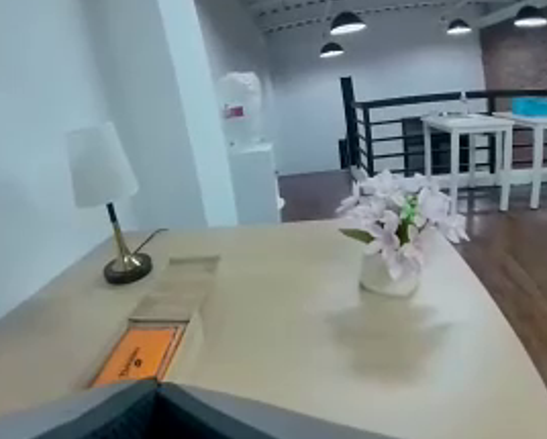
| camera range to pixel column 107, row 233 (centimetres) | 97.8 |
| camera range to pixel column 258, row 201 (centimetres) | 190.8 |
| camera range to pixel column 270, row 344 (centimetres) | 46.9 |
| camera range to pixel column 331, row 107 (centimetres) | 530.0 |
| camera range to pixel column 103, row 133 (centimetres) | 57.6 |
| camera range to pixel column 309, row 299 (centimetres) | 57.1 |
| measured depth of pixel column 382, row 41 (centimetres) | 494.0 |
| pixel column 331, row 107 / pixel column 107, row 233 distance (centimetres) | 500.5 |
